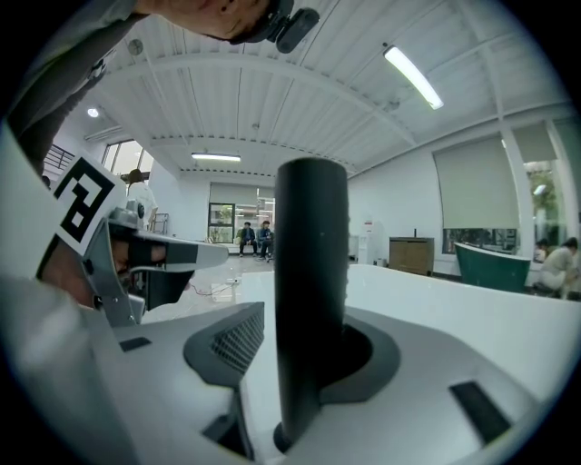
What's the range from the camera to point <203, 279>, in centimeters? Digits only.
197.2
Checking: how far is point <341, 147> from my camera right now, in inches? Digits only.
113.1
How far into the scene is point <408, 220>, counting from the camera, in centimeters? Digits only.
251.1
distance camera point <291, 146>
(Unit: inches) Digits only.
117.4
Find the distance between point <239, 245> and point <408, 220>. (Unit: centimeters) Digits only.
489.7
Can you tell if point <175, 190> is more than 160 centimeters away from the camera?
yep
